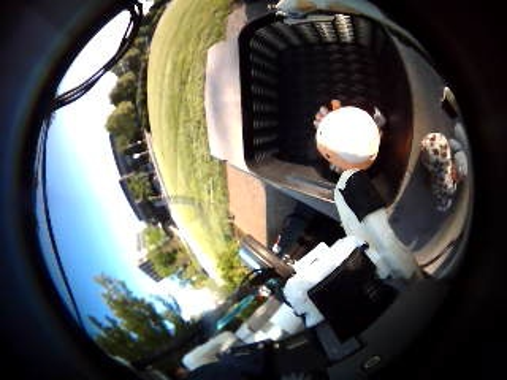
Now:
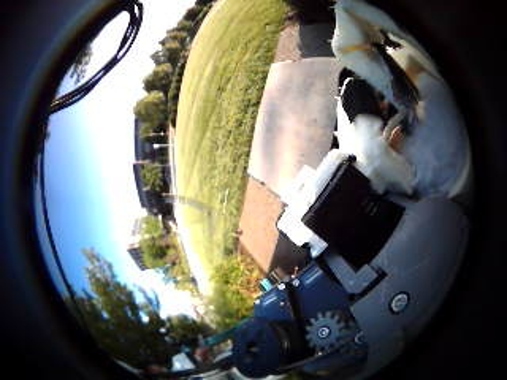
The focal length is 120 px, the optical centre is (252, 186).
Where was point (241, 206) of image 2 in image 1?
[226, 191]
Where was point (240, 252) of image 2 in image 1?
[237, 236]
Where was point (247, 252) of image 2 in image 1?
[244, 233]
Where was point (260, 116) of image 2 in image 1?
[206, 99]
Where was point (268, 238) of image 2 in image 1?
[257, 214]
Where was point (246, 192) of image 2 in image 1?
[227, 176]
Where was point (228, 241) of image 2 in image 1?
[225, 228]
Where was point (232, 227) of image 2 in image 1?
[225, 214]
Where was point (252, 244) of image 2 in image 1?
[246, 225]
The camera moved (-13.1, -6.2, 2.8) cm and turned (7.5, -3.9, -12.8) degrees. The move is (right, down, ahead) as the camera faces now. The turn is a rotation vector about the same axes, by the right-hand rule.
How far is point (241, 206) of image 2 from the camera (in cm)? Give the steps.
Same point in image 1: (226, 191)
Lens distortion: small
With the camera's turn undone = (226, 191) rotated by (-7.5, 3.9, 12.8) degrees = (232, 202)
Shift in x = 232 - 241 = -9 px, too small to triangulate
Estimated depth ~ 181.3 cm
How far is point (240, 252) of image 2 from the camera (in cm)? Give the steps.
Same point in image 1: (237, 236)
Lens distortion: too large to triangulate
Estimated depth ~ 213.9 cm
